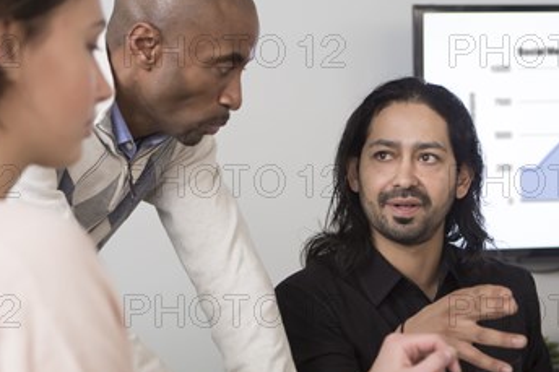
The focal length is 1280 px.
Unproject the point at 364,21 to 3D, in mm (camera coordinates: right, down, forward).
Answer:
(223, -428, 3364)

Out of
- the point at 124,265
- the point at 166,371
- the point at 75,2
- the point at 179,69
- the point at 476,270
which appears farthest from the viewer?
the point at 124,265

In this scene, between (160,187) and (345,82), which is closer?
(160,187)

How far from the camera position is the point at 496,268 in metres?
2.62

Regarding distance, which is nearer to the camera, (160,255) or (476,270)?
(476,270)

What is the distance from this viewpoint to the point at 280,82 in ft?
10.9

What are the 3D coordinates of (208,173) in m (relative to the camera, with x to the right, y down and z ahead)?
(-0.12, -0.02, 2.19)

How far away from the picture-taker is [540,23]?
3.37m

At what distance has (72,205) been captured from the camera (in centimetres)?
208

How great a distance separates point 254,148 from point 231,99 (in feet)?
3.98

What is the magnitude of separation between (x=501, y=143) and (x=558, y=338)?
0.54 m

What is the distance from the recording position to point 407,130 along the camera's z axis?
2.65 metres

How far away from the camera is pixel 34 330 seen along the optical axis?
0.85 metres

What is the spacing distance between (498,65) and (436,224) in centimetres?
91

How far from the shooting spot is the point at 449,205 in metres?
2.65

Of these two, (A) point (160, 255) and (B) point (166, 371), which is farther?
(A) point (160, 255)

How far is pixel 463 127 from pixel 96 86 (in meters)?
1.80

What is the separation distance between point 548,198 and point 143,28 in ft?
5.20

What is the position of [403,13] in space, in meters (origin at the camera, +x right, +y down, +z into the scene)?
(0.33, -0.45, 3.38)

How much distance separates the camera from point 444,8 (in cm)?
330

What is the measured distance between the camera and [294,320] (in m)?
2.34

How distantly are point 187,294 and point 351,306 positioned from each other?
94 centimetres

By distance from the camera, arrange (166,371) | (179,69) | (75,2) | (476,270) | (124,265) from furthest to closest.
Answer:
(124,265) → (476,270) → (179,69) → (166,371) → (75,2)
